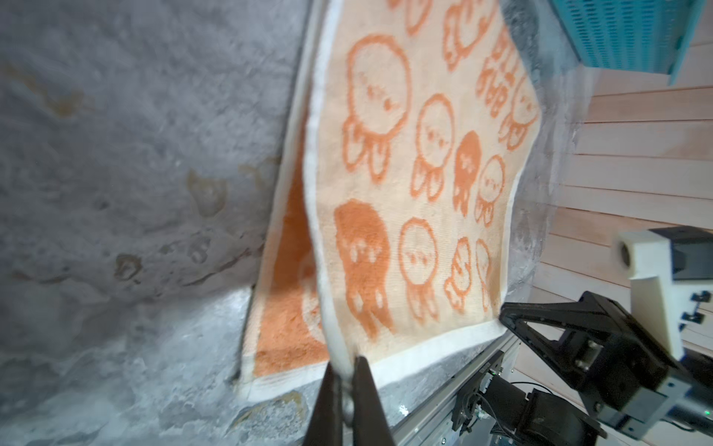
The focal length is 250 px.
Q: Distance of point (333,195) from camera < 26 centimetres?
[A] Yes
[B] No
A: [A] Yes
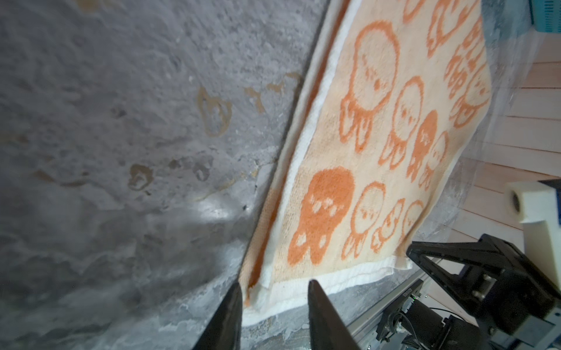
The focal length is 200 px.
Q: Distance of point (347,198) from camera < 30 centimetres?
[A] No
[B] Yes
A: [B] Yes
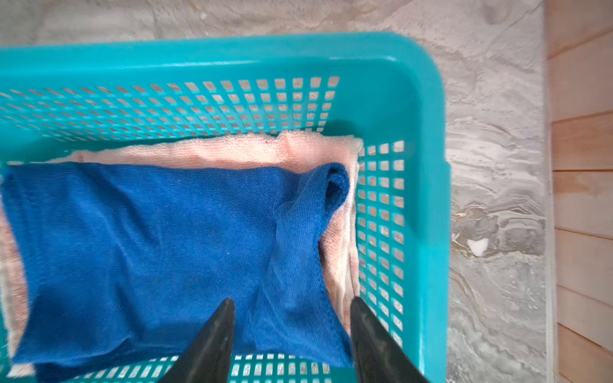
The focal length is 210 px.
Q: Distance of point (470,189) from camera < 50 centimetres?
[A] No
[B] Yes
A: [B] Yes
